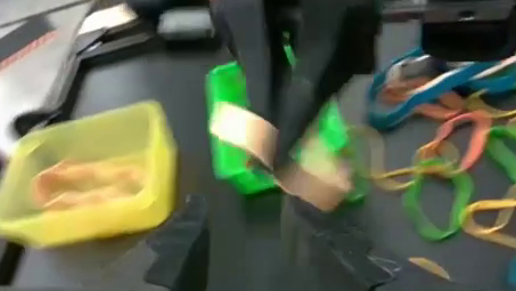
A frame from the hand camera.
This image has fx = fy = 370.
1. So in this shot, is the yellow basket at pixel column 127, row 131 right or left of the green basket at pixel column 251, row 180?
Left.
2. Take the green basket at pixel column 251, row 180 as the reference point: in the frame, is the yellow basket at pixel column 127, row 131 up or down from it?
Up.
